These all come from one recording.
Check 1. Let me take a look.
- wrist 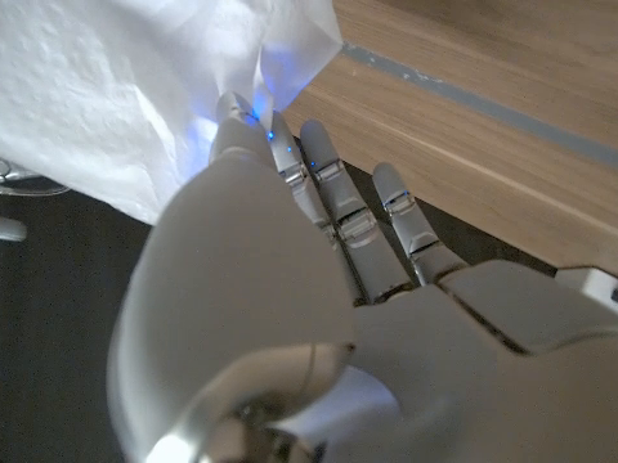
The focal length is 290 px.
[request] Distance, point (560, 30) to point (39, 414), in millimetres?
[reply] Close to 941 mm.
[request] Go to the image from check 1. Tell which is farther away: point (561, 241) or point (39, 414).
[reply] Point (39, 414), I'd say.
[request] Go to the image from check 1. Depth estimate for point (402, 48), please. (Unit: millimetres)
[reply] Somewhere near 265 mm.
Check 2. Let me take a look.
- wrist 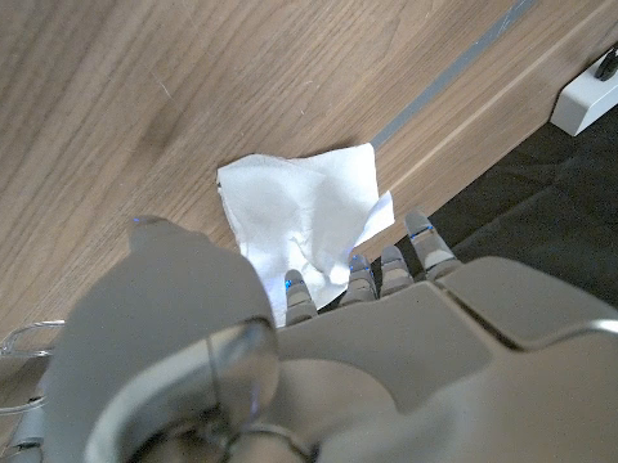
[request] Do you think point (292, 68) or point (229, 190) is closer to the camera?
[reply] Point (292, 68) is the nearer one.
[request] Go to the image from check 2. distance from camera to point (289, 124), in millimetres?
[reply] Roughly 241 mm.
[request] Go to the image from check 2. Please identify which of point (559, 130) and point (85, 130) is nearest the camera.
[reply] Point (85, 130) sits closer.
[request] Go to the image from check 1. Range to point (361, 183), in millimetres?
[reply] It's 544 mm away.
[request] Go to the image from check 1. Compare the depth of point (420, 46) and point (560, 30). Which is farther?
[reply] I think point (420, 46).
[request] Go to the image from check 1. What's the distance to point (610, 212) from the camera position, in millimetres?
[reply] 310 mm or so.
